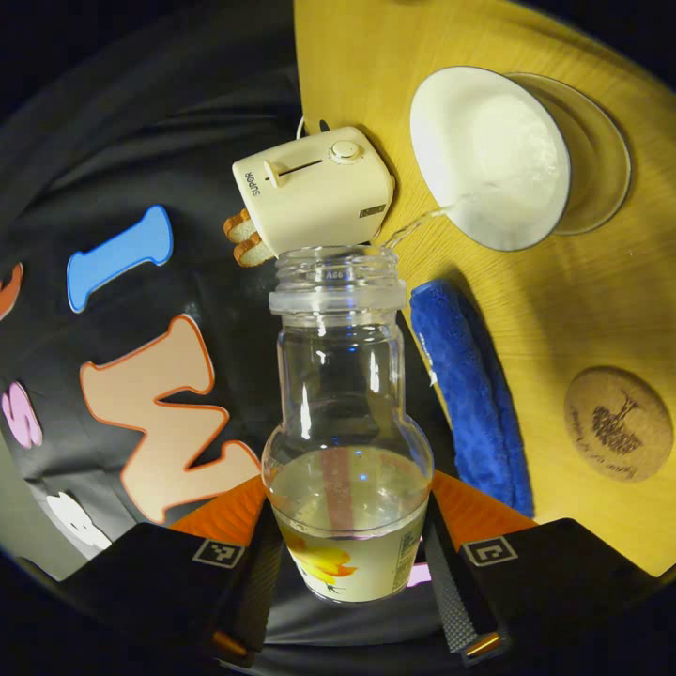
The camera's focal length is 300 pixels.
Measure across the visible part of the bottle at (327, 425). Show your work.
Actual size ≈ 4.5 cm
Edges: (280, 425), (415, 425)
Size in the image = 415 − 280 = 135 px
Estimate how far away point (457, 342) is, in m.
0.297
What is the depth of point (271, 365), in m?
0.556
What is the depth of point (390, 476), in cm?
8.6
